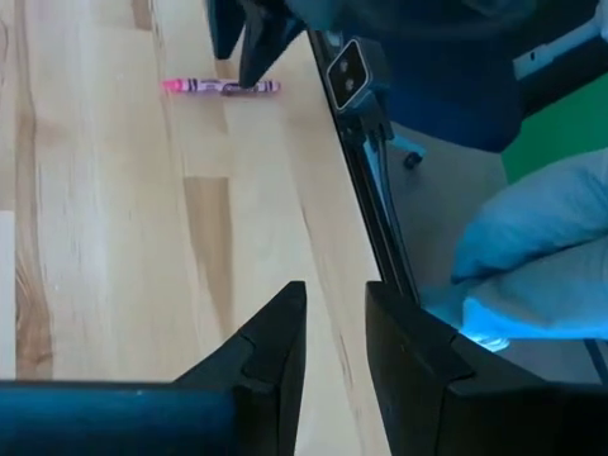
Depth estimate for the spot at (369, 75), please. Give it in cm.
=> 31 cm
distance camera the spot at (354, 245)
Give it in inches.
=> 12 in
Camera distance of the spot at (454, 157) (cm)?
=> 154 cm
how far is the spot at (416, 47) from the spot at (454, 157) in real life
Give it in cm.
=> 67 cm
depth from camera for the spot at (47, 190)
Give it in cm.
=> 24 cm
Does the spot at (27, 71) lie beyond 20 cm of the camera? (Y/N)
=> Y
